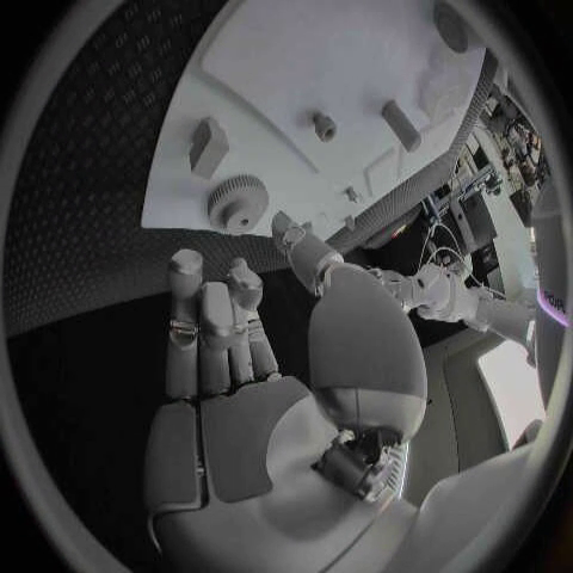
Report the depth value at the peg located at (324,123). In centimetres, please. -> approximately 7.9 centimetres
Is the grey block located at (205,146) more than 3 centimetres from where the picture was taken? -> yes
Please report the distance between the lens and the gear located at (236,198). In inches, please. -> approximately 4.9 inches
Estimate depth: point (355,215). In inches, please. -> approximately 13.4 inches
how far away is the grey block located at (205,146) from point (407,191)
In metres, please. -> approximately 0.515 metres
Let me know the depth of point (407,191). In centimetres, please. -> approximately 34.9 centimetres
